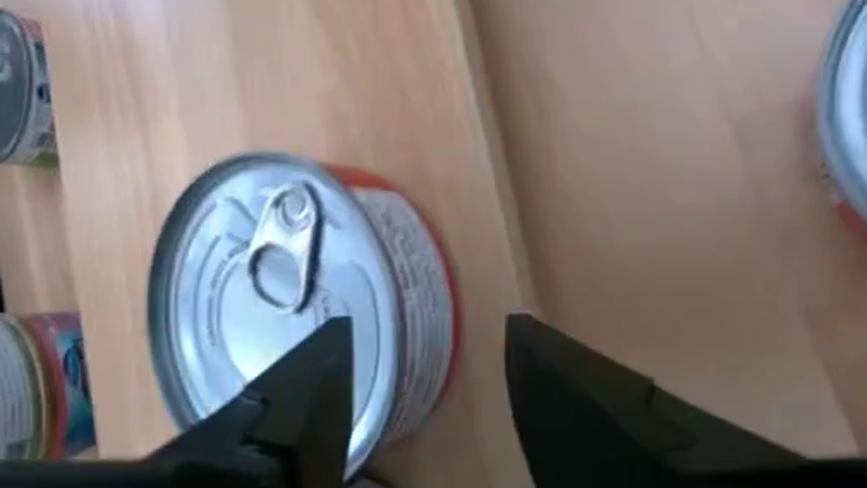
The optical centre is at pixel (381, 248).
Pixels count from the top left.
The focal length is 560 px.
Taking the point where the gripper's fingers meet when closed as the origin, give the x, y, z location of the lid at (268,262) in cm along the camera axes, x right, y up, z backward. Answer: (-3.7, 1.5, -3.1)
